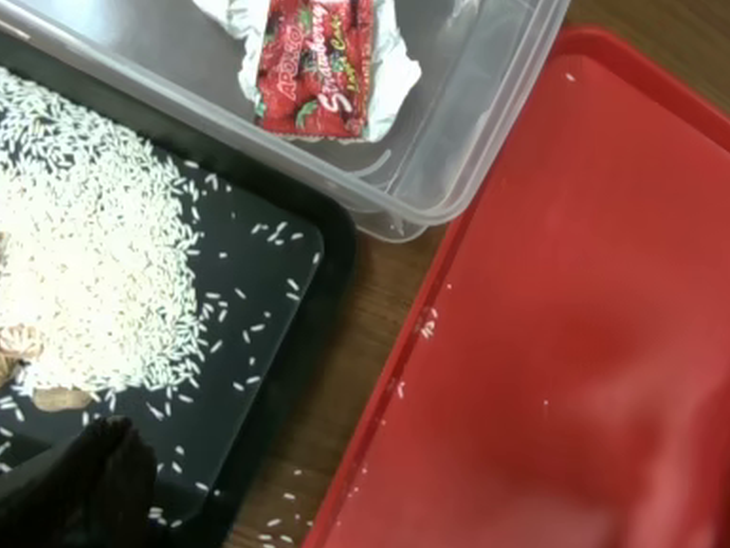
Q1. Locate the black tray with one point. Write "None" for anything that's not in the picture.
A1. x=266, y=281

